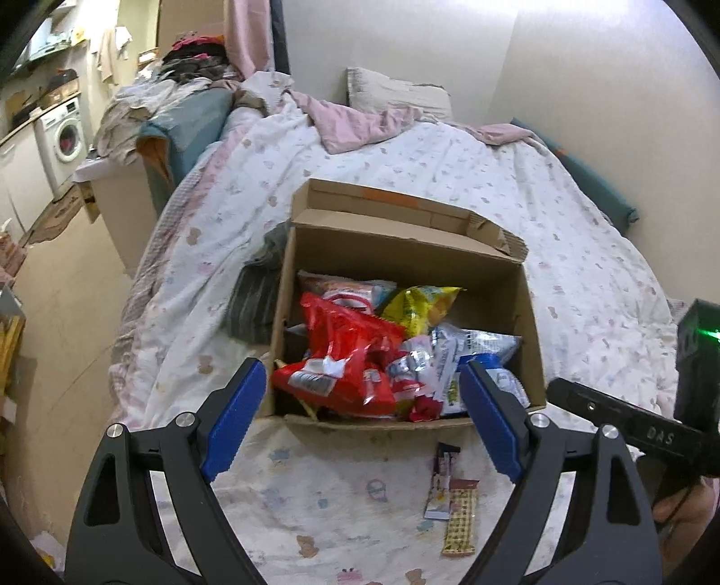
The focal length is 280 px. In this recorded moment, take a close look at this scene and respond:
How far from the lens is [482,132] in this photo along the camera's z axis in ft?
3.404

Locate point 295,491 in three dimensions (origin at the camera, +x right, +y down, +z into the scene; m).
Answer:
(-0.064, 0.195, 0.210)

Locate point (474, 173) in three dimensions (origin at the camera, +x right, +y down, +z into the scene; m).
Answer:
(0.344, -0.355, 0.749)

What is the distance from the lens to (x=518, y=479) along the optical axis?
0.054 meters

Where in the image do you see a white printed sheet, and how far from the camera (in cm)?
(495, 180), 77.4 cm

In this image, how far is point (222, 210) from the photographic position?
0.396 m

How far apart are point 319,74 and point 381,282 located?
4.802ft

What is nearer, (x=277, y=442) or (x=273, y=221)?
(x=277, y=442)

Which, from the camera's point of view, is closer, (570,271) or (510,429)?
(510,429)

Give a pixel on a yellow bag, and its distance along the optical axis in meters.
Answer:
(419,304), 0.296 meters

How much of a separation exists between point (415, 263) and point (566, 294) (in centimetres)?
39.1

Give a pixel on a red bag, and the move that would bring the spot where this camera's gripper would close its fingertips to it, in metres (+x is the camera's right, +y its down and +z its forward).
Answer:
(342,360), offset (-0.014, 0.018, 0.070)

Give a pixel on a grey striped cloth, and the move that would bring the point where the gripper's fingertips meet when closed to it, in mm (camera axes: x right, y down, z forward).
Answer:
(257, 297), offset (-126, -24, 188)

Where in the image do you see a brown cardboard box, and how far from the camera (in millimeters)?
(405,252), 302 millimeters

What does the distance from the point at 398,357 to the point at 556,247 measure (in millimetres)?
604

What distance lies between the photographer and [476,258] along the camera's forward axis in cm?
30.6

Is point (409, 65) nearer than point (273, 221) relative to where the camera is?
No

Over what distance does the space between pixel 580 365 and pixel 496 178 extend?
2.222 feet

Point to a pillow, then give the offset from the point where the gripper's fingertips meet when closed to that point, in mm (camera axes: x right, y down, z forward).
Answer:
(396, 92), offset (189, -1096, 1094)

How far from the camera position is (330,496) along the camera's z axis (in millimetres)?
215

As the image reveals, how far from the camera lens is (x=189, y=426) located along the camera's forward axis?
0.065 meters

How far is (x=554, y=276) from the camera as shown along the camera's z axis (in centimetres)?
48.8

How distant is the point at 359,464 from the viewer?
0.244 meters
